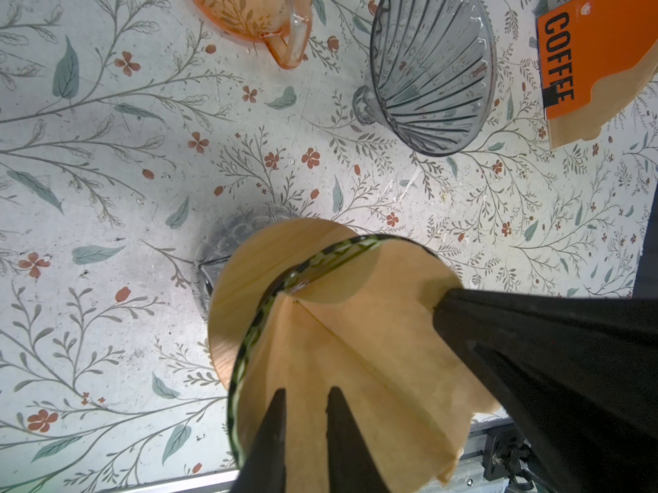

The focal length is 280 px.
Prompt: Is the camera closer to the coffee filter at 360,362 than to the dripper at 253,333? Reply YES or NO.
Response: NO.

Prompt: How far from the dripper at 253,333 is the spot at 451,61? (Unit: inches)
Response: In the real scene, the spot at 451,61 and the dripper at 253,333 are separated by 9.7 in, point to point.

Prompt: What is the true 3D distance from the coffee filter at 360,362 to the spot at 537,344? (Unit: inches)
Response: The direct distance between the coffee filter at 360,362 and the spot at 537,344 works out to 3.0 in.

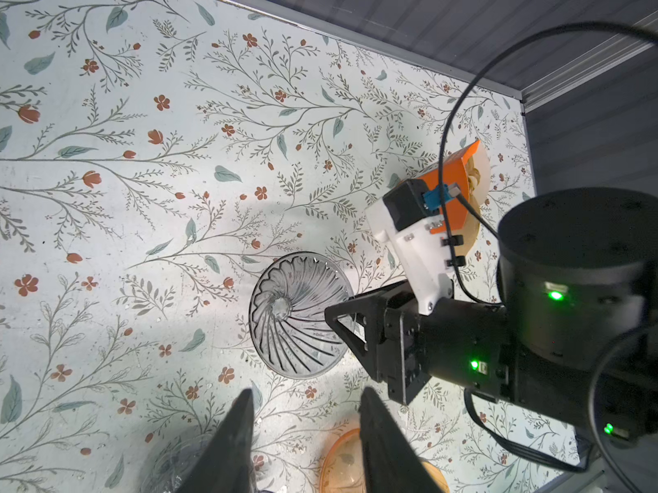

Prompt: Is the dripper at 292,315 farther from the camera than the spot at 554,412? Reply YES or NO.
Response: YES.

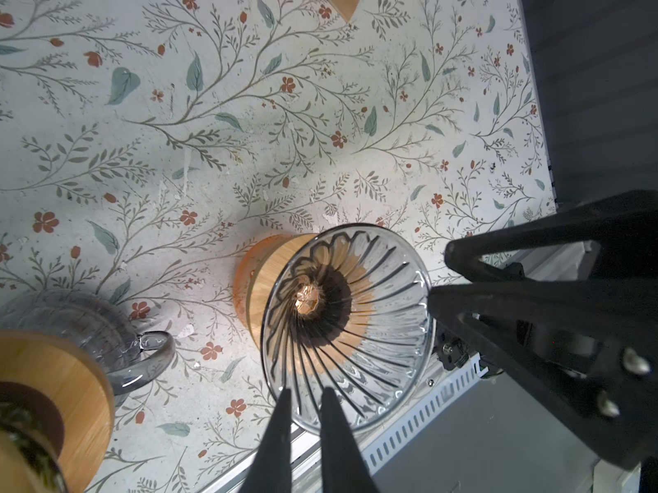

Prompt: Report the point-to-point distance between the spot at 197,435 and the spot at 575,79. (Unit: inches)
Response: The direct distance between the spot at 197,435 and the spot at 575,79 works out to 28.5 in.

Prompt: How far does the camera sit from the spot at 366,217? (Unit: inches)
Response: Along the camera's viewing axis, the spot at 366,217 is 13.4 in out.

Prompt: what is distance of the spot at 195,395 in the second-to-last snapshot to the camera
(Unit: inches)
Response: The spot at 195,395 in the second-to-last snapshot has a depth from the camera of 10.9 in.

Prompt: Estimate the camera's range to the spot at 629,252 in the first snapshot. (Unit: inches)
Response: The camera sees the spot at 629,252 in the first snapshot at a depth of 20.7 in.

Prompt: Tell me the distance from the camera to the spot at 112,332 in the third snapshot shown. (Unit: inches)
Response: The camera depth at the spot at 112,332 in the third snapshot shown is 7.7 in.

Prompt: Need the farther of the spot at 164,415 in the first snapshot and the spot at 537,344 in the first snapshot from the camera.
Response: When the spot at 164,415 in the first snapshot and the spot at 537,344 in the first snapshot are compared by camera distance, the farther is the spot at 164,415 in the first snapshot.

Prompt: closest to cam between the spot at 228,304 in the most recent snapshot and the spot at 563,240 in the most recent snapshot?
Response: In the comparison between the spot at 228,304 in the most recent snapshot and the spot at 563,240 in the most recent snapshot, the closer to the camera is the spot at 563,240 in the most recent snapshot.

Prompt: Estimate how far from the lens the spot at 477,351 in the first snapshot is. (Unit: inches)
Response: The camera's distance to the spot at 477,351 in the first snapshot comes out to 4.0 in.

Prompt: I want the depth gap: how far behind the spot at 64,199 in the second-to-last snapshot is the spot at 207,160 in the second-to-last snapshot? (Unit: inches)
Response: Along the optical axis, the spot at 207,160 in the second-to-last snapshot is offset behind the spot at 64,199 in the second-to-last snapshot by 2.7 in.

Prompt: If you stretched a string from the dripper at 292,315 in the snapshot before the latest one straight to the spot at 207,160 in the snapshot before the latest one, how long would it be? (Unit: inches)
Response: The distance of the dripper at 292,315 in the snapshot before the latest one from the spot at 207,160 in the snapshot before the latest one is about 7.7 in.

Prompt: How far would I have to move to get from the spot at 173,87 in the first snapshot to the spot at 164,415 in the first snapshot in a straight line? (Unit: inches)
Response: The spot at 173,87 in the first snapshot and the spot at 164,415 in the first snapshot sit about 9.4 in from each other.

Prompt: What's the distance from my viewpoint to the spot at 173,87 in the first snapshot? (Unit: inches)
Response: The camera depth at the spot at 173,87 in the first snapshot is 7.6 in.

